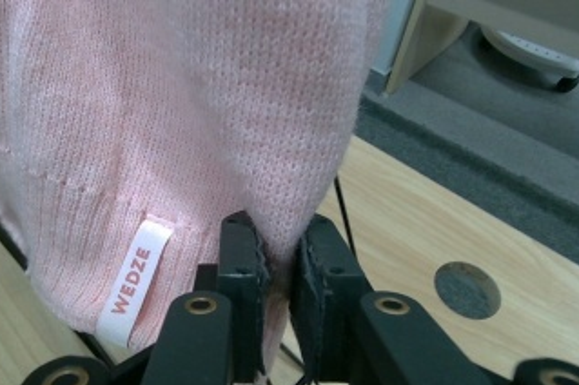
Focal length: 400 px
<question>Planning a pinch grasp on the white WEDZE label: how wide is it? Answer in mm. Format: JSON</question>
<answer>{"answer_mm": 11}</answer>
<question>Of the cloth and the white WEDZE label, which lies nearer to the camera? Format: JSON</question>
<answer>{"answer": "cloth"}</answer>
<question>how far apart the white WEDZE label at (120, 313) and the cloth at (122, 111)
Answer in mm. Format: JSON</question>
<answer>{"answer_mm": 69}</answer>
